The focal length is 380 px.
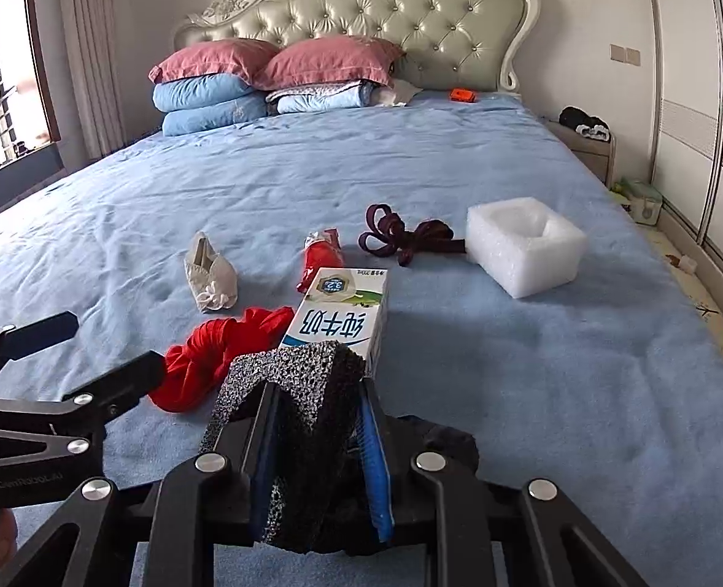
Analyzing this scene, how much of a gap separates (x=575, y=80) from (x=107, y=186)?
2.169 m

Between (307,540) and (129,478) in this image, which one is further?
(129,478)

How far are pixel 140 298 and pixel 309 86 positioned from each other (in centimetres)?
143.7

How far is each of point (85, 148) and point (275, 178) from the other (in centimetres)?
196.1

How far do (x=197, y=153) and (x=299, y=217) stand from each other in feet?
2.344

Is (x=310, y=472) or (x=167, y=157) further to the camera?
(x=167, y=157)

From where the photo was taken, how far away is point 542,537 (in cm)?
5.4

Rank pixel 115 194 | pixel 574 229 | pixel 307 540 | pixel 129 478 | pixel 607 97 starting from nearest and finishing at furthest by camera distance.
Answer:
1. pixel 307 540
2. pixel 129 478
3. pixel 574 229
4. pixel 115 194
5. pixel 607 97

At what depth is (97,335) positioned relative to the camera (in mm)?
295

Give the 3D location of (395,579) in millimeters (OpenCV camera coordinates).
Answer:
(19, 122, 128)

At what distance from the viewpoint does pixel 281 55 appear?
1.437 metres

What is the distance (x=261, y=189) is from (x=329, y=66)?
1092 millimetres

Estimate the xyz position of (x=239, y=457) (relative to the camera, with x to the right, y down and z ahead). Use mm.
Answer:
(-28, 39, 80)

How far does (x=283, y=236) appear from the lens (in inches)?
17.02

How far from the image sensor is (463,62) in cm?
157.1

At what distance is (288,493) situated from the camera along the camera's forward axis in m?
0.095

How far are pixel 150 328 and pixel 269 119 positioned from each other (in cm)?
138.0

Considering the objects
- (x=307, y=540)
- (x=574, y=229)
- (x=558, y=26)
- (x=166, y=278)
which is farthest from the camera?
(x=558, y=26)

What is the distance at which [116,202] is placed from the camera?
0.674m

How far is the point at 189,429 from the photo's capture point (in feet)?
0.671

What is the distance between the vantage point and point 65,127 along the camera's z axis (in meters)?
1.556

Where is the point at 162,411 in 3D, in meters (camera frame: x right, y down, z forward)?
(-0.129, 0.079, 0.215)

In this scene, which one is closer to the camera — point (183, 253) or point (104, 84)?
point (183, 253)
